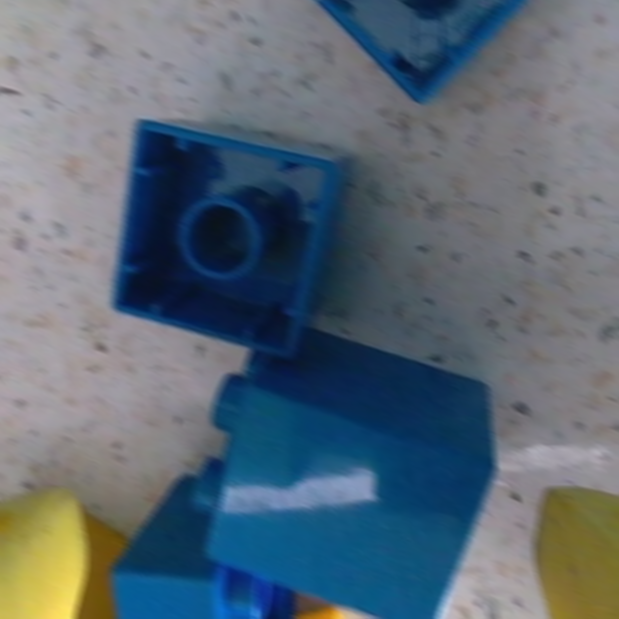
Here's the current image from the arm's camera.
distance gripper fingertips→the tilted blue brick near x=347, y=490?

0.011 m

